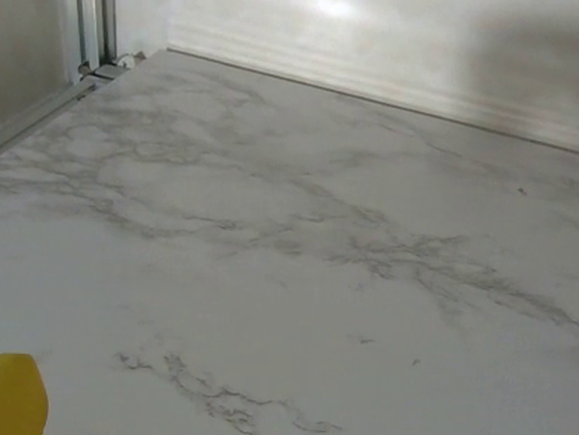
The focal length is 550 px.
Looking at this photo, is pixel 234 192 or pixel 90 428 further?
pixel 234 192

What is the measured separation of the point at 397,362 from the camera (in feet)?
0.830

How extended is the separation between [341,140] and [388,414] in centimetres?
24.0

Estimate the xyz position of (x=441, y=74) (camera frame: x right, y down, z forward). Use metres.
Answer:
(0.132, -0.123, 0.468)

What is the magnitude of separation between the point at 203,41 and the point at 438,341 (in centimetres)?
36.7

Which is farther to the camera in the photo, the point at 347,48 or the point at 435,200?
the point at 347,48

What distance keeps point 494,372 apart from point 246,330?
0.119m

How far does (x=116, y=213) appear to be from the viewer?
31.5cm

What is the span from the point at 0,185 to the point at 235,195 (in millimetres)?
135

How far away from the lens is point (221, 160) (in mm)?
376

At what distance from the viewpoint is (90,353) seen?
236mm

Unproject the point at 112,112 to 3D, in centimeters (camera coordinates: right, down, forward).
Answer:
(-13.0, -7.7, 40.9)

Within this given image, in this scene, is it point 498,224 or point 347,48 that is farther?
point 347,48

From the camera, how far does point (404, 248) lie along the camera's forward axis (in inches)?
12.72

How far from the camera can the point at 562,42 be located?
0.427m

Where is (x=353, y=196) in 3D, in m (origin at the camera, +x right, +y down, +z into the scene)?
(0.042, -0.014, 0.361)

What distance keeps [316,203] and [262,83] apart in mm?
182

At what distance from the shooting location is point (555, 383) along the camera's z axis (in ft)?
0.833

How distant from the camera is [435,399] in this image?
23.9 centimetres

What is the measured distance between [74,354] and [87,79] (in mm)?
323

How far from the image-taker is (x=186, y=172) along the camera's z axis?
358 mm

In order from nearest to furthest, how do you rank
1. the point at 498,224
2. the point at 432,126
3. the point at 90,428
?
the point at 90,428, the point at 498,224, the point at 432,126

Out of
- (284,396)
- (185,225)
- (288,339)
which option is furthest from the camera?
(185,225)
